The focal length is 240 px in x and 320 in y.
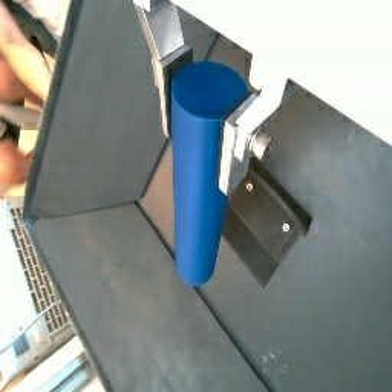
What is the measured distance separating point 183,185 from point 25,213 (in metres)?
0.527

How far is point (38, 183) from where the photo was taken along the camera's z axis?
494 mm

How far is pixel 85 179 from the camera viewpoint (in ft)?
1.647

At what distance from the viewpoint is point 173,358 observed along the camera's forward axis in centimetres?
43.5

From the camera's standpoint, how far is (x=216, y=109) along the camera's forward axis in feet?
0.387

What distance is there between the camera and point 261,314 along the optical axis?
42.3cm

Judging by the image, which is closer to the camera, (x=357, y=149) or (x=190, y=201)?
(x=190, y=201)

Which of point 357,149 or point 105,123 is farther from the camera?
point 105,123

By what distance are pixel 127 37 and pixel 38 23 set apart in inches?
24.73

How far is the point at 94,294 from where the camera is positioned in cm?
47.4

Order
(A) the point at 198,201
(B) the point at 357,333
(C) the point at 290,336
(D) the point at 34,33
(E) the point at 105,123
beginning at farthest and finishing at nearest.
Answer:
(D) the point at 34,33
(E) the point at 105,123
(C) the point at 290,336
(B) the point at 357,333
(A) the point at 198,201

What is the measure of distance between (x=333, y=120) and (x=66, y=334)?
95.4 centimetres

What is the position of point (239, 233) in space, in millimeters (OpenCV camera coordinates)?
(82, 48, 408)

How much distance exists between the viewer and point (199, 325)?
45.6 cm

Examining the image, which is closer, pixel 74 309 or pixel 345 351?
pixel 345 351

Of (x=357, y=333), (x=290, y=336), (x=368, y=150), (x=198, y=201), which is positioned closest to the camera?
(x=198, y=201)

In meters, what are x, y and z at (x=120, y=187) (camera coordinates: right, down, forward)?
(-0.155, -0.014, 0.518)

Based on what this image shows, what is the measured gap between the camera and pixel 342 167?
341 mm

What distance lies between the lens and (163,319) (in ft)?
1.504

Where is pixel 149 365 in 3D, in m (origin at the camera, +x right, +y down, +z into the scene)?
(-0.077, 0.231, 0.432)

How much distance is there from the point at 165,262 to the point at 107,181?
17.9cm

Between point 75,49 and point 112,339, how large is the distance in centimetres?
39.3

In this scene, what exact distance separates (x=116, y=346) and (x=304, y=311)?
1.094ft
